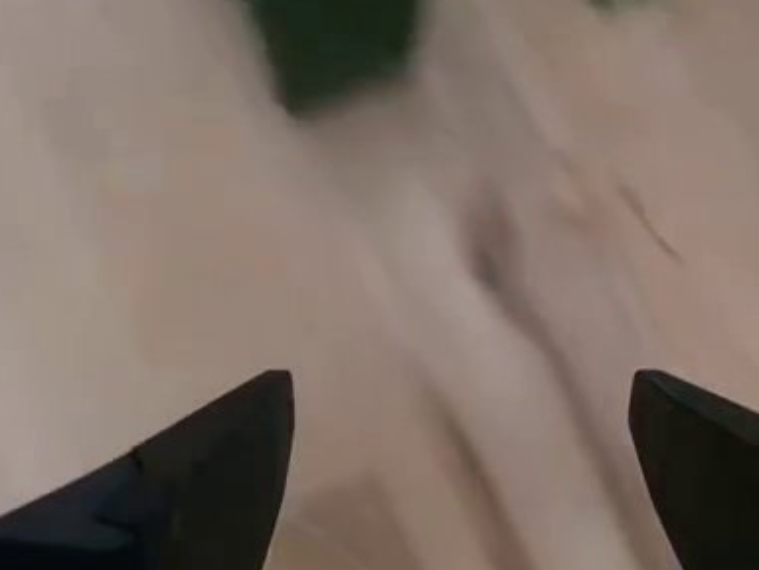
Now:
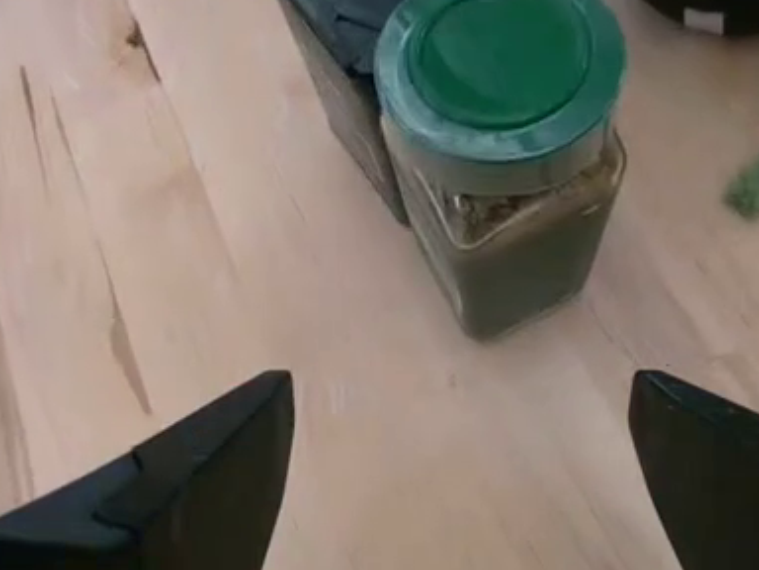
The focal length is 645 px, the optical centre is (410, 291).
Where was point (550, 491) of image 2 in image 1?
[362, 286]
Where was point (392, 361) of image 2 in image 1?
[194, 139]
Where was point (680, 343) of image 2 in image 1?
[515, 136]
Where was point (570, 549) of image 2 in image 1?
[378, 344]
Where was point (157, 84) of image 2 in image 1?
out of view
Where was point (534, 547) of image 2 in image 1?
[341, 342]
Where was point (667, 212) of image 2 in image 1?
out of view
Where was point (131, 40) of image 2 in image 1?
out of view
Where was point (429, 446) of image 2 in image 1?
[233, 235]
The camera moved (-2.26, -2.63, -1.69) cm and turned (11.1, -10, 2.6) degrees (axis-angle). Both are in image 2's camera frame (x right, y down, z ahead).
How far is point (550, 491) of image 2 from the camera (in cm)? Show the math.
In image 1: (362, 286)
Lens distortion: small
Corrected for the turn = (362, 286) rotated by (-11.1, 10, -2.6) degrees = (478, 412)
Shift in y = 412 - 491 = -79 px
Pixels from centre = 412 - 291 = 121 px
Depth = (focal length * move down - pixels from centre * move ahead) / shift = (645 * (-2.63) - 121 * (-1.69)) / (-79) = (-1696.35 - (-204.49)) / (-79) = -1491.86 / (-79) = 18.9 cm
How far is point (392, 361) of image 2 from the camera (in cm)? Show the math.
In image 1: (194, 139)
Lens distortion: small
Corrected for the turn = (194, 139) rotated by (-11.1, 10, -2.6) degrees = (314, 277)
Shift in y = 277 - 361 = -84 px
Pixels from centre = 277 - 291 = -14 px
Depth = (focal length * move down - pixels from centre * move ahead) / shift = (645 * (-2.63) - (-14) * (-1.69)) / (-84) = (-1696.35 - 23.66) / (-84) = -1720.01 / (-84) = 20.5 cm
